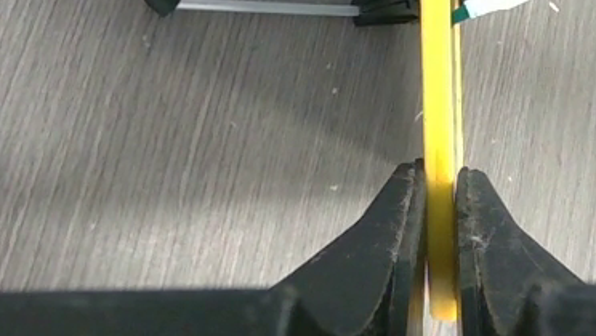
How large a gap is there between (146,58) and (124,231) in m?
0.07

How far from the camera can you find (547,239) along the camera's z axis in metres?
0.39

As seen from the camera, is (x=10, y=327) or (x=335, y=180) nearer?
(x=10, y=327)

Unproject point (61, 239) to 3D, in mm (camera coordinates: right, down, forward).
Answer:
(-82, 24, 274)

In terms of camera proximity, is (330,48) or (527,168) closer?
(330,48)

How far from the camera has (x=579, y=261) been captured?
402 millimetres

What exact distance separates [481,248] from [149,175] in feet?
0.68

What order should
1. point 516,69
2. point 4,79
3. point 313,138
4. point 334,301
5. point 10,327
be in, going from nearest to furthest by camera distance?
point 10,327
point 334,301
point 4,79
point 313,138
point 516,69

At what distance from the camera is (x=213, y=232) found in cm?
29.9

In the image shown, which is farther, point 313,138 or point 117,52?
point 313,138

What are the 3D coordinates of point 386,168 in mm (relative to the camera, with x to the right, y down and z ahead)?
(44, 0, 338)

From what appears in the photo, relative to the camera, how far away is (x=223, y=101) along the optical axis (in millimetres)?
301

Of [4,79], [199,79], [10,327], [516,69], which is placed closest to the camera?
[10,327]

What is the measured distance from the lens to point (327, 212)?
1.061ft

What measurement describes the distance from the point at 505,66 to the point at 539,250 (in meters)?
0.30

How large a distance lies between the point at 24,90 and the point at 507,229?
21.1cm

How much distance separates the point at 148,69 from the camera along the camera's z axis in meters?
0.29

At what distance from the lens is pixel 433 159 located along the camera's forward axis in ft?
0.44

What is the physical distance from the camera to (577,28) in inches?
15.93

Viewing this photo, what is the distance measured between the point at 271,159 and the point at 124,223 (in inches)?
2.53

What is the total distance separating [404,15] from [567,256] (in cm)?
18.5

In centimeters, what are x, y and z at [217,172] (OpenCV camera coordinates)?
(-3.1, 0.1, 29.9)

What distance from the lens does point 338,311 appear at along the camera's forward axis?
76 millimetres
